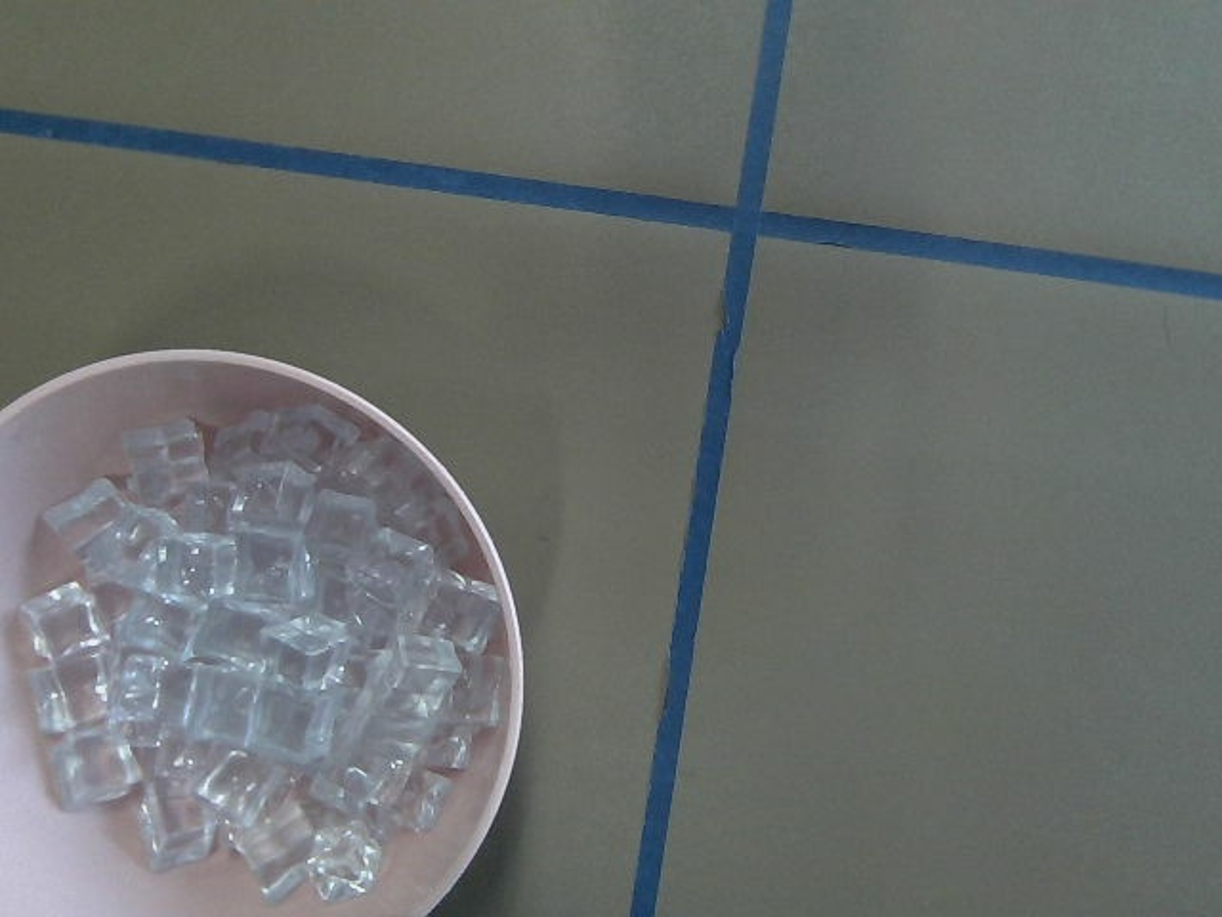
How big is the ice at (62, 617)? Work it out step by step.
Physical size: about 2.4 cm
Endpoints: (52, 589), (74, 650)
Size in pixels = sqrt((74 - 52)^2 + (650 - 589)^2) = 65 px
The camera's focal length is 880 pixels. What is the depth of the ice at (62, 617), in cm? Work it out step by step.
Depth = focal length * physical size / size in pixels = 880 * 2.4 / 65 = 32.5 cm
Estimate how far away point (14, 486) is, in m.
0.295
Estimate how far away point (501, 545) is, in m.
0.362
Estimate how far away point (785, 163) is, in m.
0.357
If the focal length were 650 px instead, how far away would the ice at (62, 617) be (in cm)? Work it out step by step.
Depth = focal length * physical size / size in pixels = 650 * 2.4 / 65 = 24.0 cm
